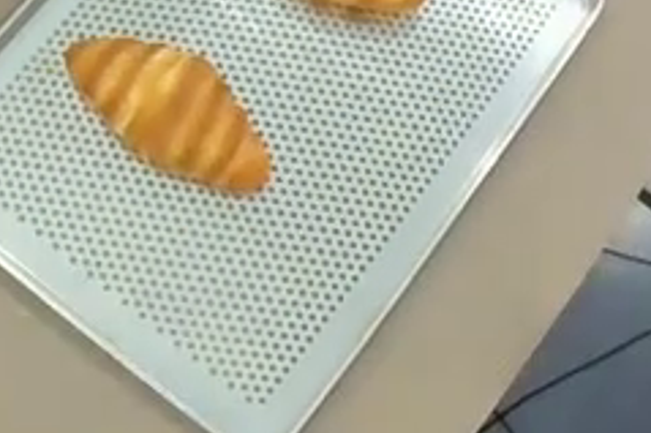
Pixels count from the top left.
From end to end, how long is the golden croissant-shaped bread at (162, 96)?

Roughly 12.9 cm.

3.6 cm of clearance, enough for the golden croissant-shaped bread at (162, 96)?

no

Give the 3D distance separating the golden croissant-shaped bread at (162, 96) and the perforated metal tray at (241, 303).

About 13.8 cm apart.

